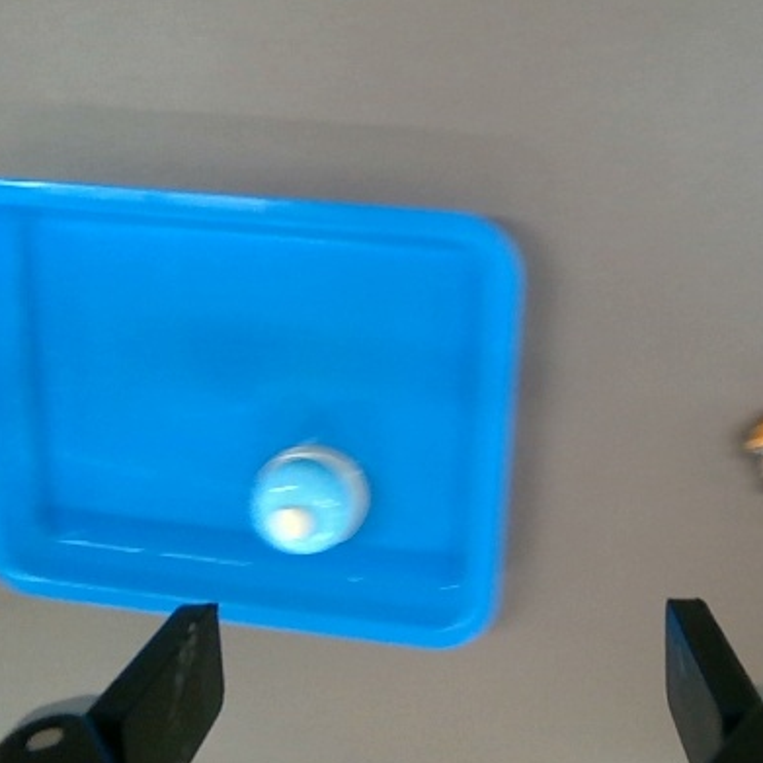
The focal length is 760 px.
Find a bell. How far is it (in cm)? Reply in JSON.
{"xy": [309, 498], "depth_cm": 43.5}
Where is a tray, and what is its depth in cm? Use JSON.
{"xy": [120, 301], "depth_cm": 45.6}
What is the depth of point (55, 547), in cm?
49.6
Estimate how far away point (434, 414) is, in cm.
45.1
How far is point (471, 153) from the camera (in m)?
0.415
